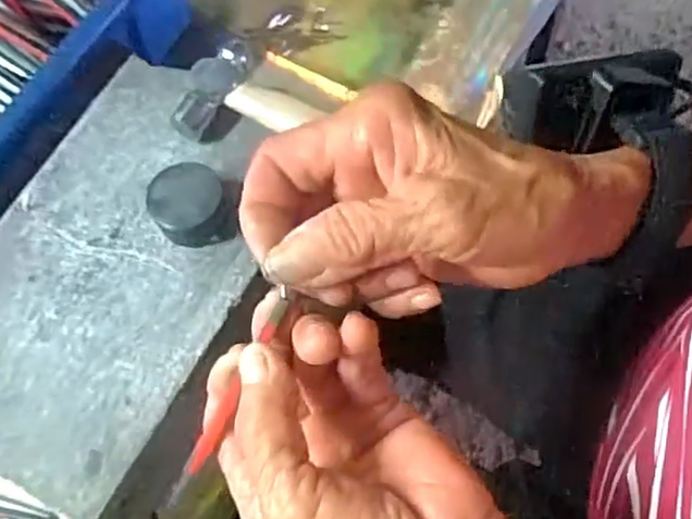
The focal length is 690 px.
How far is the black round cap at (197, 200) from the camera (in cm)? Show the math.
Edges: (145, 201), (238, 201)
Actual size ≈ 4.8 cm
Apparent size = 238 − 145 = 93 px
Depth = focal length × actual size ÷ apparent size = 690 × 4.8 ÷ 93 = 35.6 cm
